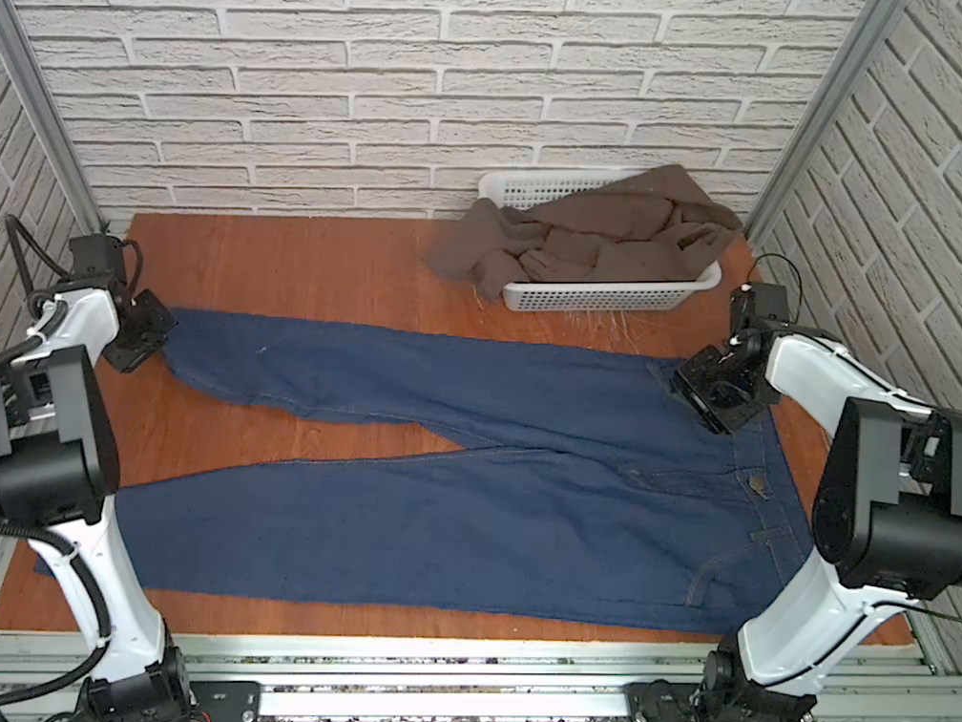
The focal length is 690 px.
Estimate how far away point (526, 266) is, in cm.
108.9
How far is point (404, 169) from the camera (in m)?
1.20
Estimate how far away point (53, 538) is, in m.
0.56
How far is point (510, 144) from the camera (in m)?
1.16
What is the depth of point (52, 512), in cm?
56.9
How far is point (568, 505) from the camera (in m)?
0.91
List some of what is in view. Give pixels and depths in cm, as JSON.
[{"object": "brown trousers", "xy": [557, 238], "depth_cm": 117.8}, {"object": "white plastic laundry basket", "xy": [512, 192], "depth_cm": 120.9}]
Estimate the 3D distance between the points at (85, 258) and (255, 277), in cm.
37.1
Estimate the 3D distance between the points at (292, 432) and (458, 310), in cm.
33.6
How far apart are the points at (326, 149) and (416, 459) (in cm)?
53.6
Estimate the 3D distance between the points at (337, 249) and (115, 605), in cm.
73.6
